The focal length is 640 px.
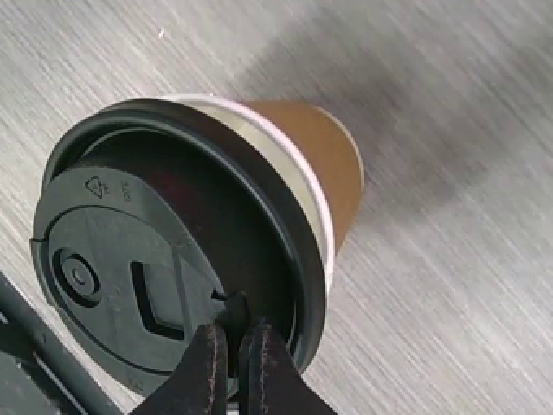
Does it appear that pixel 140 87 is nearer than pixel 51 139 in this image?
Yes

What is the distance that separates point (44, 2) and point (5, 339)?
0.20 metres

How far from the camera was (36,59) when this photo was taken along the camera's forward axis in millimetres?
312

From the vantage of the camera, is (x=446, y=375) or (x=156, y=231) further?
(x=446, y=375)

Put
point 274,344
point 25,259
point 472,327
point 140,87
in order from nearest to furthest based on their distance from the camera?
1. point 274,344
2. point 472,327
3. point 140,87
4. point 25,259

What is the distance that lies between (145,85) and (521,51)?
158mm

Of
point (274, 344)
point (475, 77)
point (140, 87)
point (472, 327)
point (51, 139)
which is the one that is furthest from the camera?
point (51, 139)

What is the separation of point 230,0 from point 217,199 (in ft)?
0.49

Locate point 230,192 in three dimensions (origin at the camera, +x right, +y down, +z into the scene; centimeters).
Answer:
(-1.1, -0.3, 14.6)

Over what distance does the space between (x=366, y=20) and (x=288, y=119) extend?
7.0cm

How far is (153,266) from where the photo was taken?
15.2 cm

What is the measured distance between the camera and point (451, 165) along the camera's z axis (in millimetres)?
255

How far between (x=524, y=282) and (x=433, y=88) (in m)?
0.09

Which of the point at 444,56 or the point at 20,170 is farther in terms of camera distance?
the point at 20,170

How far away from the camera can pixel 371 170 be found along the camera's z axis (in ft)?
0.88

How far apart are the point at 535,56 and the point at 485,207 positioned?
0.191 feet

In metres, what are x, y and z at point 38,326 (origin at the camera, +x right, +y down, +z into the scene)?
(-0.145, 0.072, 0.378)

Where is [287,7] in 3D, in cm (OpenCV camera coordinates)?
(0.4, -7.9, 26.2)

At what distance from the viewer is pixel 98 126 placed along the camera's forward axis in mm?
158

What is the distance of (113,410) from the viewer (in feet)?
1.22

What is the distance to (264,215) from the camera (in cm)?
14.7

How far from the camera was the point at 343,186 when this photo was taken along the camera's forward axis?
0.23 m

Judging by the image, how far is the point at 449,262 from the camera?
26.5cm
